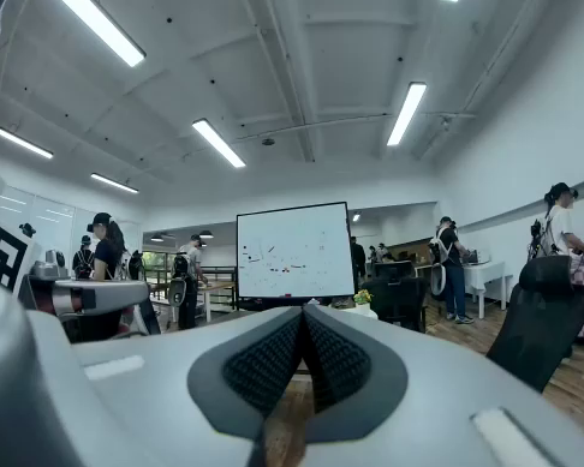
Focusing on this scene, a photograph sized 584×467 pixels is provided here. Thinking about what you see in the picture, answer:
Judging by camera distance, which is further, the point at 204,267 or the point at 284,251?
the point at 204,267

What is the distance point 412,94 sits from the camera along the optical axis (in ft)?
4.64

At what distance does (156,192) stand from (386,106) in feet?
20.99

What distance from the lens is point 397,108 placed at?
7.669 feet

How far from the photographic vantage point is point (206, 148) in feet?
8.90

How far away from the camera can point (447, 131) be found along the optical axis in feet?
7.09

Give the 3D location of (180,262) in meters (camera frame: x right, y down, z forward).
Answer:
(-1.725, 0.464, 2.610)

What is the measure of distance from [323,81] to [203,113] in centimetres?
203.8

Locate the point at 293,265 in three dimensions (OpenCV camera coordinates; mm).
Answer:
(16, 314, 1742)

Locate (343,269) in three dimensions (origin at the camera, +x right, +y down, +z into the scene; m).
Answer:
(0.465, 0.336, 1.617)

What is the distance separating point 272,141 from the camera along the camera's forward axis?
7.832 ft

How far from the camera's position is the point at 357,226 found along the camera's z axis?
188.53 inches

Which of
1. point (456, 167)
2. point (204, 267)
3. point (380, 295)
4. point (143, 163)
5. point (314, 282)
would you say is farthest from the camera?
point (204, 267)

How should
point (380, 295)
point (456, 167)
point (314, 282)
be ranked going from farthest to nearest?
point (456, 167) → point (314, 282) → point (380, 295)

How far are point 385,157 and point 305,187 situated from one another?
1.91 metres

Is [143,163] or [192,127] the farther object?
[143,163]

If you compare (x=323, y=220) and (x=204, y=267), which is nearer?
(x=323, y=220)

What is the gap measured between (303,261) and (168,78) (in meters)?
3.05

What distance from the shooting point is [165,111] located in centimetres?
237.7

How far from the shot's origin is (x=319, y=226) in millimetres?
1729

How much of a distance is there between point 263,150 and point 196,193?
2.22m

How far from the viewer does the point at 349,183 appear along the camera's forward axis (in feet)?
12.13

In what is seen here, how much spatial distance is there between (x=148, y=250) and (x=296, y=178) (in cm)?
560.9
